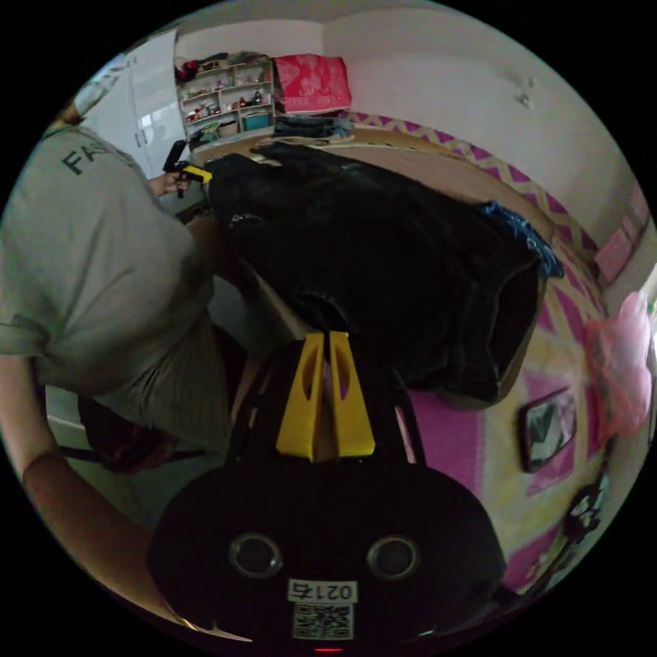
Can you tell how far the spot at column 468, row 474 is from the camera? 0.234 m.
Can you tell how far the spot at column 461, row 415 is from the camera? 0.281 m.
Can you tell how far the spot at column 380, row 163 is from the camera? 0.769 m.
Can you tell how far the spot at column 475, row 474 is from the camera? 0.232 m.
